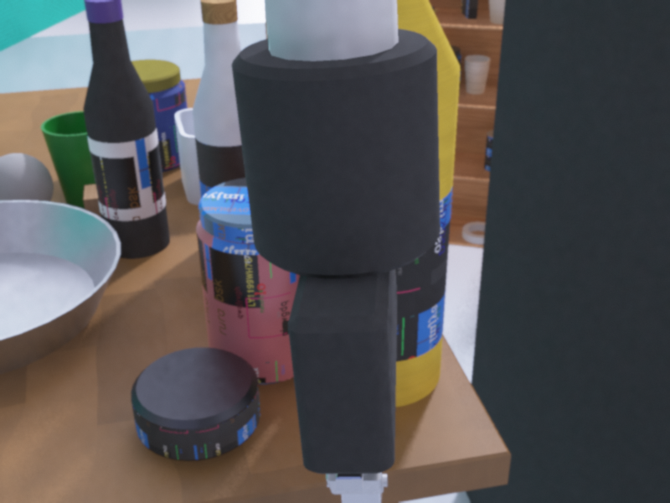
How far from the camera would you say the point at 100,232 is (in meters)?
0.740

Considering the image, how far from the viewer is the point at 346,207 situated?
0.264 metres

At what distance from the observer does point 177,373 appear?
56.7cm

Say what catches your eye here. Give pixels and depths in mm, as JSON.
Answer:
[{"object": "bottle", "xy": [123, 138], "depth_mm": 715}, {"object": "can", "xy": [196, 403], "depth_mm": 540}]

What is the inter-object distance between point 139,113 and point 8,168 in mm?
177

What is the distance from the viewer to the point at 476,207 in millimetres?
2843

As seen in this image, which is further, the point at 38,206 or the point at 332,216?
the point at 38,206

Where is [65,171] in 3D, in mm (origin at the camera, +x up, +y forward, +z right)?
(80, 837, -271)

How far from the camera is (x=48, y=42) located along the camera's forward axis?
15.866 feet

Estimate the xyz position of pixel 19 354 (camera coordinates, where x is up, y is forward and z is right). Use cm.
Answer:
(-7.6, 61.5, -23.3)

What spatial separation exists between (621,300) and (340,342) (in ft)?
2.834

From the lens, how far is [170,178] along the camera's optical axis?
3.042 ft

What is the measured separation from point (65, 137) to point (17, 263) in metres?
0.135

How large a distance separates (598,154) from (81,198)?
0.632 meters

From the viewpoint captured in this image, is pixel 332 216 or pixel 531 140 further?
pixel 531 140

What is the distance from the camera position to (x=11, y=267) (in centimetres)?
75.3

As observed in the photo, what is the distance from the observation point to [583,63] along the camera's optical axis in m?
1.069

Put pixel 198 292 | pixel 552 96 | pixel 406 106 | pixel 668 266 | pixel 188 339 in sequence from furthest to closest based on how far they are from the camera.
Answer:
1. pixel 552 96
2. pixel 668 266
3. pixel 198 292
4. pixel 188 339
5. pixel 406 106
